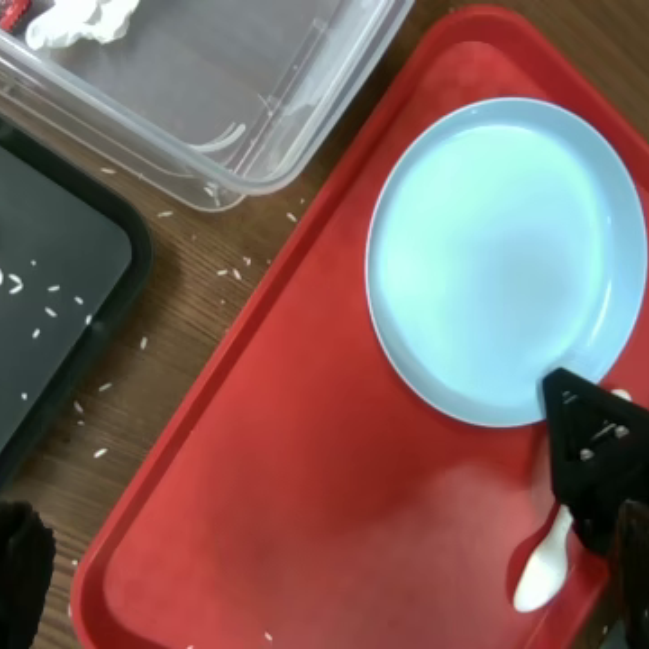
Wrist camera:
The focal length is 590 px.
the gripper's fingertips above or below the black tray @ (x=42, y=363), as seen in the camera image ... below
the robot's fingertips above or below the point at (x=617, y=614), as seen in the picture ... above
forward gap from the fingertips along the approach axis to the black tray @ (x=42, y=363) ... 0.174 m
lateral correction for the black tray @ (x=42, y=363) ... left
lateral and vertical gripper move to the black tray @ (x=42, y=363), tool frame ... 0.139 m left; 0.068 m down
